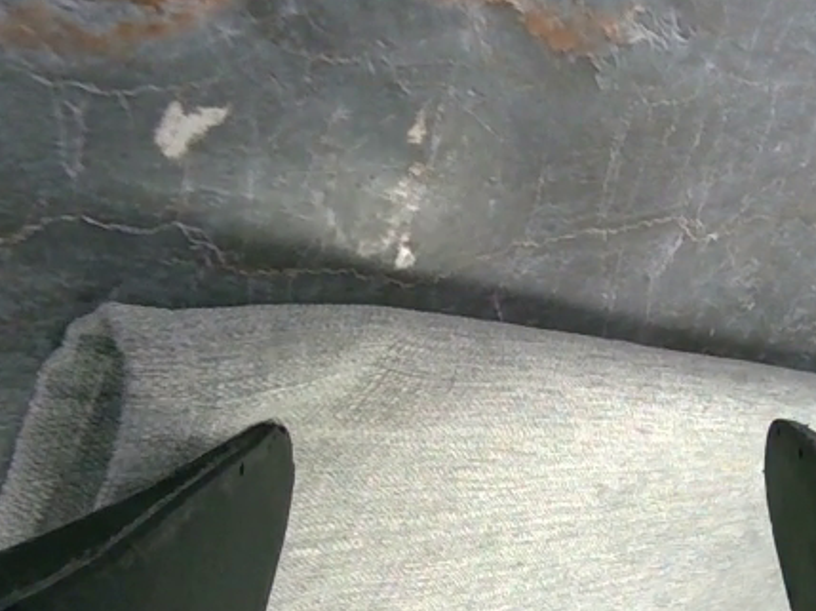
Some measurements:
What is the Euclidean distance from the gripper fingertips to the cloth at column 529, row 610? About 14.2 centimeters
